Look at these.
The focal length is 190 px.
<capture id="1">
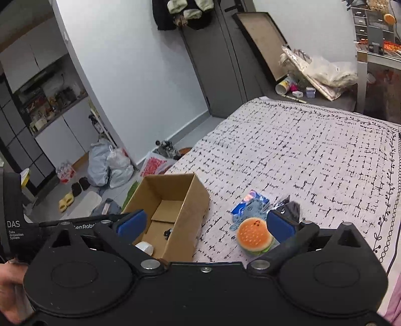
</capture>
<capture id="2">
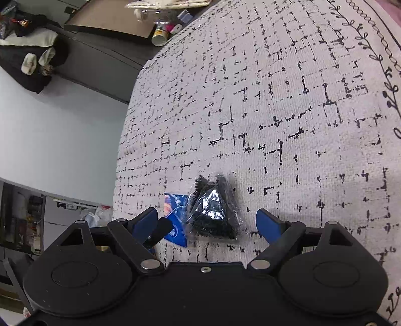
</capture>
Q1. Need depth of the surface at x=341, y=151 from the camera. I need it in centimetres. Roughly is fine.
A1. 12cm

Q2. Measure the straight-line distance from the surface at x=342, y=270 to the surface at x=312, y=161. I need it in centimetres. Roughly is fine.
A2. 12cm

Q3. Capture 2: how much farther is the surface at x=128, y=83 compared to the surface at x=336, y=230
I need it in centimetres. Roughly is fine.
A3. 123cm

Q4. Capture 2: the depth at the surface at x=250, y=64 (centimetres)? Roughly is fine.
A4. 22cm

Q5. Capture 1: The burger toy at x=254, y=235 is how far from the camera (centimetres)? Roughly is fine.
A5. 24cm

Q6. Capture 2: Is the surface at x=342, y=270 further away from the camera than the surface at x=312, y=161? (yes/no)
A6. no

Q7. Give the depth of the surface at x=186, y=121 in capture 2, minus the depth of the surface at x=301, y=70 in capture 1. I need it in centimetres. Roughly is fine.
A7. -40cm

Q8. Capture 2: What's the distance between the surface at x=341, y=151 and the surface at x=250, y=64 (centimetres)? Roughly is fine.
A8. 17cm

